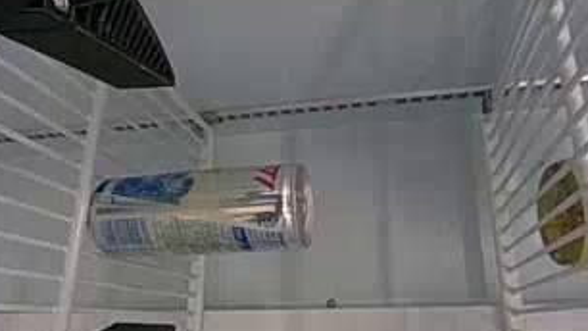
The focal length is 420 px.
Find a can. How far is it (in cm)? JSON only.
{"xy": [239, 210], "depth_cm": 23.7}
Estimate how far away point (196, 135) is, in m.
0.430
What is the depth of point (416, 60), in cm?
33.8
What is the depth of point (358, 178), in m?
0.419
